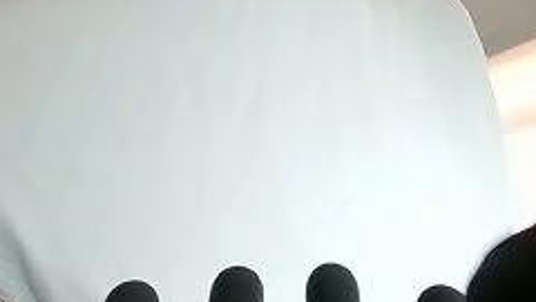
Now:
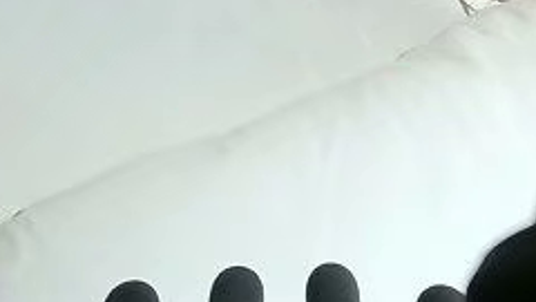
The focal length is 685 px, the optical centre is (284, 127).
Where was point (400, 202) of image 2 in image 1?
[290, 33]
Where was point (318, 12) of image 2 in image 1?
out of view
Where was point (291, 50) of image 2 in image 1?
out of view
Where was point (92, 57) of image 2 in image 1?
out of view
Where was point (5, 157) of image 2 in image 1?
out of view
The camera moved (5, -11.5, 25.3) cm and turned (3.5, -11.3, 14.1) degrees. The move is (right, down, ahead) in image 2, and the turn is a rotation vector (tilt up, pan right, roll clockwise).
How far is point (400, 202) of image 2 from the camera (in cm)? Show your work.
Same point in image 1: (290, 33)
Lens distortion: small
With the camera's turn undone = (290, 33) rotated by (-3.5, 11.3, -14.1) degrees = (407, 58)
Disparity in y = 58 - 202 = -144 px
Pixels from centre = 58 - 127 = -69 px
Depth = (focal length * move down - pixels from centre * move ahead) / disparity = (685 * (-11.5) - (-69) * 25.3) / (-144) = (-7877.5 - (-1745.7)) / (-144) = -6131.8 / (-144) = 42.6 cm
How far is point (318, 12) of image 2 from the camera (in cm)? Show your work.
Same point in image 1: out of view, so can't triangulate
Depth: about 74.6 cm
